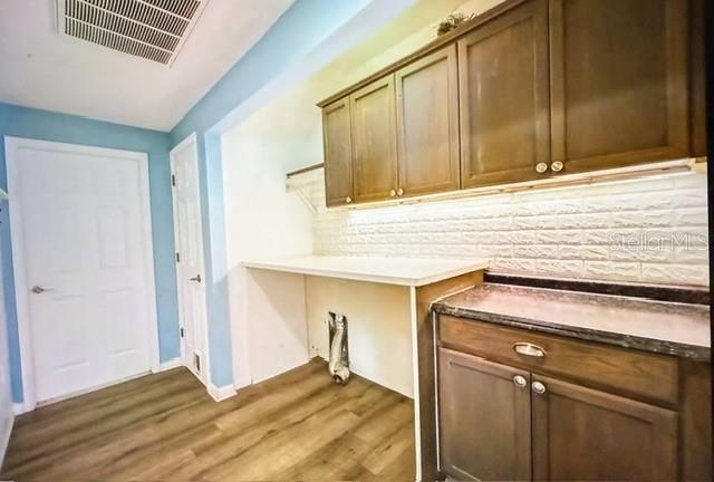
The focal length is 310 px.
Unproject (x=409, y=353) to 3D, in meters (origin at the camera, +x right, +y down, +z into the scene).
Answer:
(0.38, 0.80, 2.20)

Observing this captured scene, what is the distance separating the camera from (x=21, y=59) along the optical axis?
1.71 metres

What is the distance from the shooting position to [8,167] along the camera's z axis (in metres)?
2.22

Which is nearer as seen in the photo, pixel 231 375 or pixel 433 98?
pixel 433 98

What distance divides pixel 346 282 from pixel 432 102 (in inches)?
61.0

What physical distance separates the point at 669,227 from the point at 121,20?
2.55 m

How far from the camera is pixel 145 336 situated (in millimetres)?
2842

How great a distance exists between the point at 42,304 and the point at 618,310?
143 inches

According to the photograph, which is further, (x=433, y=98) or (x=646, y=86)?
(x=433, y=98)

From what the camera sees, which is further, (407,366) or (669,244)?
(407,366)

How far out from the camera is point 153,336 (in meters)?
2.87

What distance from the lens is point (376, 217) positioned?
94.7 inches

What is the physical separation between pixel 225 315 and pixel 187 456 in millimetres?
940

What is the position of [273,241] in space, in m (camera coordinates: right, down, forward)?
(-0.73, 0.00, 2.71)

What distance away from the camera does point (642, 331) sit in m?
0.92

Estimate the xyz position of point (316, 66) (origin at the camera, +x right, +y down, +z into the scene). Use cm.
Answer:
(-20, -85, 150)

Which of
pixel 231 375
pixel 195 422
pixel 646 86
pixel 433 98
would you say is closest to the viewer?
pixel 646 86

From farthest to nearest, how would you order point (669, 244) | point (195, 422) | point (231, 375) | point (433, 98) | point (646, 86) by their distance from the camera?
point (231, 375) > point (195, 422) > point (433, 98) > point (669, 244) > point (646, 86)

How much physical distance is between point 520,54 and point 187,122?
8.03 feet

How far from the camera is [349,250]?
2.65 m

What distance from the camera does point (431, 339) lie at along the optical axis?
1371 mm

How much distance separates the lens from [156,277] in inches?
114

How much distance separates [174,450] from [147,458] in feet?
0.43
